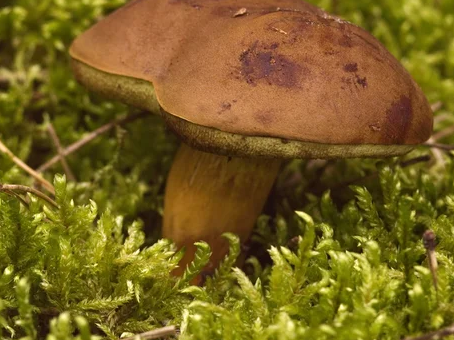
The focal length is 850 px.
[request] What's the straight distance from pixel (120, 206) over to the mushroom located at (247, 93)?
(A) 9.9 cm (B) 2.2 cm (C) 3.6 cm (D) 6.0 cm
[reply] D
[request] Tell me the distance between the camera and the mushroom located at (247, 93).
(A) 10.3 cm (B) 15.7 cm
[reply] B
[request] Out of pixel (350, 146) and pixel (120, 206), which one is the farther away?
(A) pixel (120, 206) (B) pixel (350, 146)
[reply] A
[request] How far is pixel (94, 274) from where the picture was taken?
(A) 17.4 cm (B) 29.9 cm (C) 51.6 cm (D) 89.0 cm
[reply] A
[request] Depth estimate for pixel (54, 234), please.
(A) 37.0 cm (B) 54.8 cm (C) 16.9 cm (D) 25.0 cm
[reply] C
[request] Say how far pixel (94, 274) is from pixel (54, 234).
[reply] 1.2 cm
